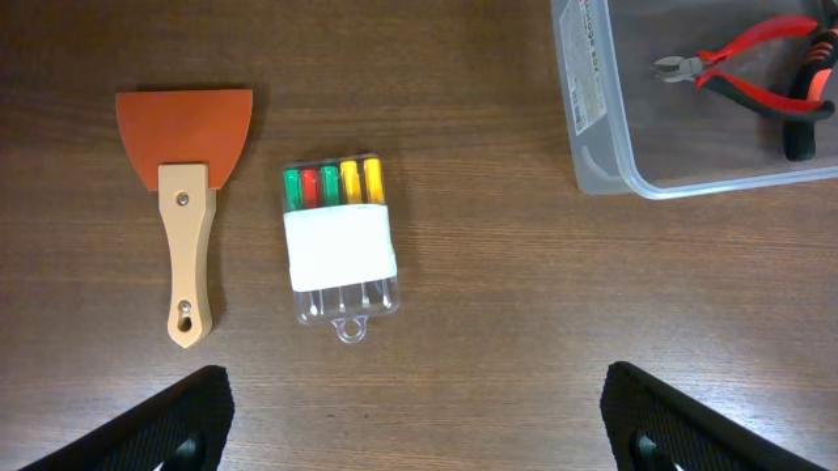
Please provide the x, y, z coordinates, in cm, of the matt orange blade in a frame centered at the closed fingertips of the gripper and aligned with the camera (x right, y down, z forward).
(-16.8, -11.2, 20.4)

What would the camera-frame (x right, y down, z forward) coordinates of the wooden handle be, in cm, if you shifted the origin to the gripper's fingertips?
(-16.2, -6.2, 20.3)

